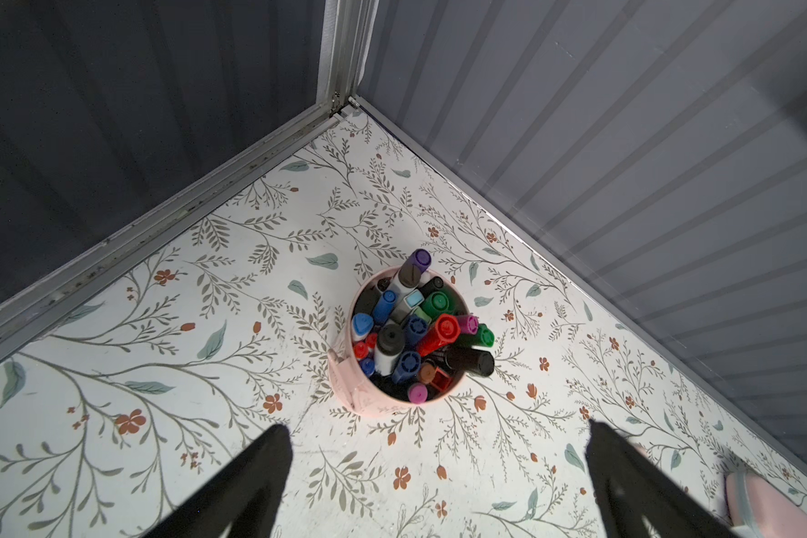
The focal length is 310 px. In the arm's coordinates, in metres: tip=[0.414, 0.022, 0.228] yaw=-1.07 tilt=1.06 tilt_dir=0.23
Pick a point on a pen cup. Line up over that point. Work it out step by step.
Pen cup: at (380, 402)
Going straight down, the gripper lands at: (330, 451)
Error right in the picture ≈ 0.015 m
Error up in the picture ≈ 0.025 m
Picture right, in the arm's axes = (cos(yaw), sin(yaw)) = (cos(-1.07), sin(-1.07)) = (0.480, -0.877)
Picture up, in the arm's axes = (-sin(yaw), cos(yaw)) = (0.877, 0.480)
Move = error right × picture right + error up × picture up = 0.015 × (0.480, -0.877) + 0.025 × (0.877, 0.480) = (0.029, -0.001) m
New position = tip + move = (0.414, 0.022) + (0.029, -0.001) = (0.443, 0.021) m
Length of the move = √(0.029² + (-0.001)²) = 0.029 m
Already lined up (within 0.02 m)? 0.029 ≥ 0.02, so no
